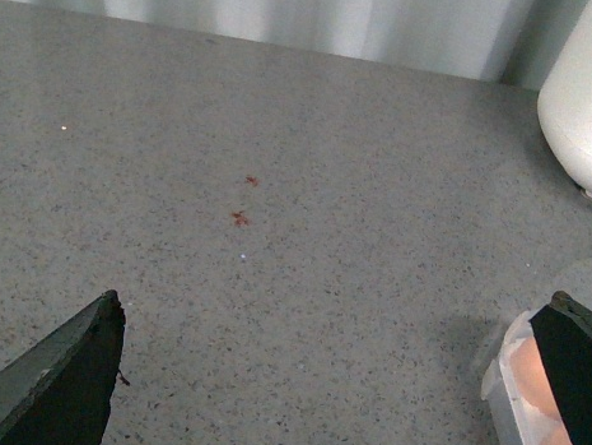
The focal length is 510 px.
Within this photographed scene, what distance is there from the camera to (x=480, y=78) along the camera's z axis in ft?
2.099

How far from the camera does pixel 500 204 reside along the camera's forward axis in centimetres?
43.2

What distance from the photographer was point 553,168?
0.492 metres

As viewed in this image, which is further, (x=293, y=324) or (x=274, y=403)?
(x=293, y=324)

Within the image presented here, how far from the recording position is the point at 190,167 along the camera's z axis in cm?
41.1

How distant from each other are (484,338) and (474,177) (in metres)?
0.187

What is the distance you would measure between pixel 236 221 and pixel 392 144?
195 mm

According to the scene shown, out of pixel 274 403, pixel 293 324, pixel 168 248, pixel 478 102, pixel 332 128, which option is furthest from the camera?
pixel 478 102

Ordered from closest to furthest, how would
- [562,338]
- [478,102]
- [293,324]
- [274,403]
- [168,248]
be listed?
[562,338] < [274,403] < [293,324] < [168,248] < [478,102]

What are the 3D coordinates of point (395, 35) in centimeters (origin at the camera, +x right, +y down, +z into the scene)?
(12.2, -23.0, 61.8)

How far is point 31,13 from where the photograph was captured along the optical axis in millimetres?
627

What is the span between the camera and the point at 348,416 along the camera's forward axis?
261mm

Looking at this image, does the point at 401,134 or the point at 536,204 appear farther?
the point at 401,134

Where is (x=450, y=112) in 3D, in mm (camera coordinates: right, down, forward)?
(171, -121, 562)

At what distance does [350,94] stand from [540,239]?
26.0 centimetres

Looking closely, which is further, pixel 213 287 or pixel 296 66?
pixel 296 66

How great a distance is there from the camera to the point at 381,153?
471 millimetres

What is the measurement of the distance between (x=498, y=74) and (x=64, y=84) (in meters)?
0.506

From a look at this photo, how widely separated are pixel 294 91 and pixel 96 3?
30.0 centimetres

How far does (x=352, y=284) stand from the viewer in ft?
1.096

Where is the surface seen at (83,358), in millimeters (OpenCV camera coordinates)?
(-34, 22, 82)

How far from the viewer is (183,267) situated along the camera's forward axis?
1.068 ft

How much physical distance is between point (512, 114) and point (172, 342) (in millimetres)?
475
